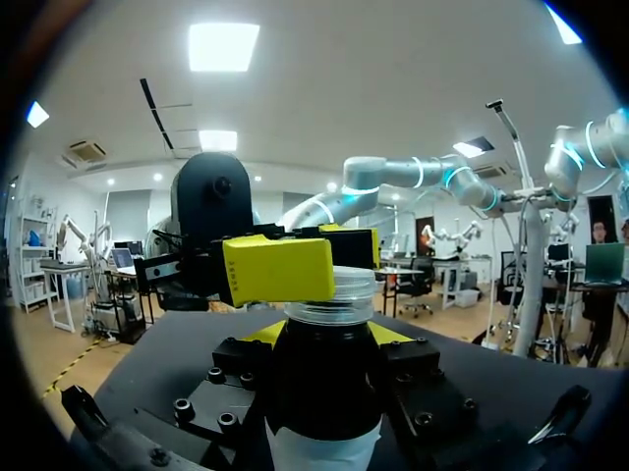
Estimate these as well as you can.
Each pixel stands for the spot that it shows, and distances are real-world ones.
What is the direct line distance between the point at 449,211 and the point at 401,220? No need to be exact. 1.4 m
What is the direct line distance between the point at 429,115 and the point at 214,165? No need to be exact. 2.5 m
What is the direct line distance between the point at 455,276 and the point at 248,76? No need to be exact. 4.5 m
Can you tell if the point at 429,115 is more than 3 m away from the camera? Return a boolean. false
Where along the depth axis is the point at 449,211, counting from the camera? No need to be exact. 4.6 m
